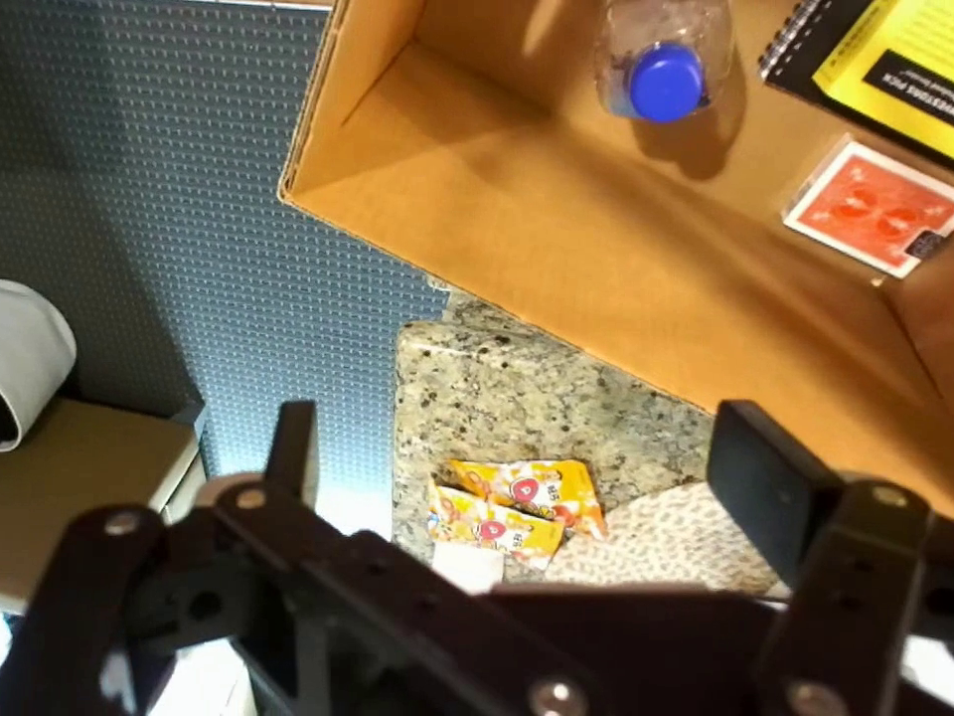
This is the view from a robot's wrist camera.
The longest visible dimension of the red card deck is nine centimetres.
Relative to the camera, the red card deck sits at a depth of forty-seven centimetres.
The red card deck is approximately seven centimetres in width.
